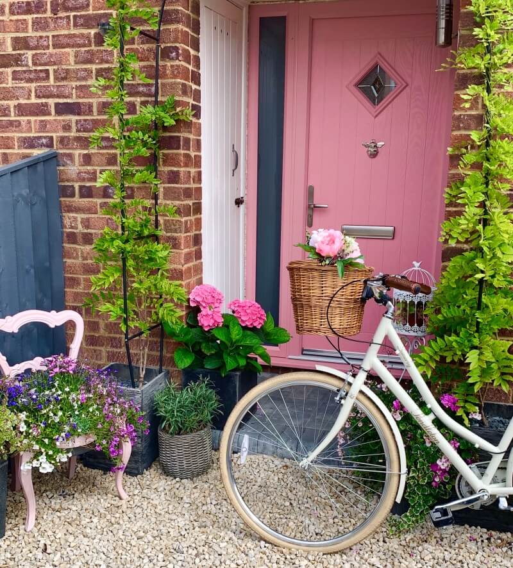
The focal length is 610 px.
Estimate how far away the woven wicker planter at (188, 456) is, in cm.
310.4
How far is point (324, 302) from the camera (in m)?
2.312
